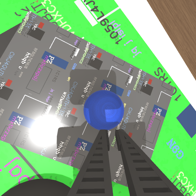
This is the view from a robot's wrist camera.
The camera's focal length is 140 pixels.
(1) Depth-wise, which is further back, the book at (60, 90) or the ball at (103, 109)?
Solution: The book.
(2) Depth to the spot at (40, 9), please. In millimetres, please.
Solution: The depth is 173 millimetres.
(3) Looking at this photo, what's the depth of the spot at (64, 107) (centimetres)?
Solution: Approximately 15.7 centimetres.
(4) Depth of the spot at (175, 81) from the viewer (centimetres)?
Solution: Somewhere near 20.8 centimetres.
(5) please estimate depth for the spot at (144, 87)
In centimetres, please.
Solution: I'd say 18.1 centimetres.
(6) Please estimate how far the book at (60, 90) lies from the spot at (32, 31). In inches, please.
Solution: My estimate is 3.0 inches.
